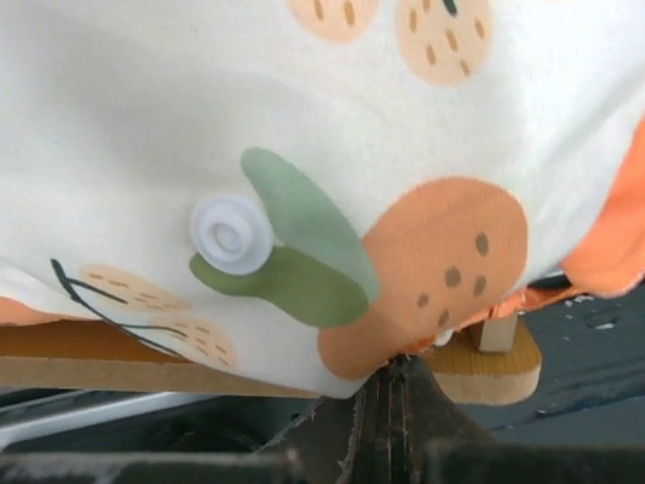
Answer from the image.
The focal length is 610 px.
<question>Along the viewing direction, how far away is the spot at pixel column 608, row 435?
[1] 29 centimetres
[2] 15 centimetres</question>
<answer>1</answer>
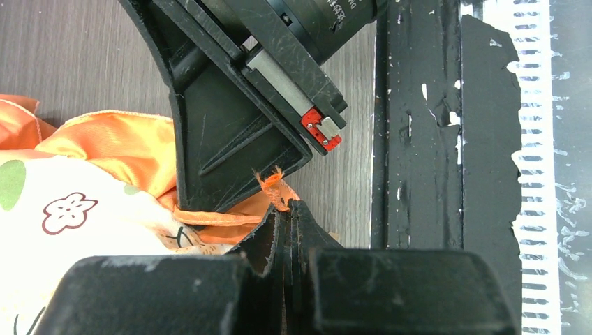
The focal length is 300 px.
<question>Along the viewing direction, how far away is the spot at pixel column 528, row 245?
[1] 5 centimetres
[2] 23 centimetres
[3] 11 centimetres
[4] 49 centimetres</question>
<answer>2</answer>
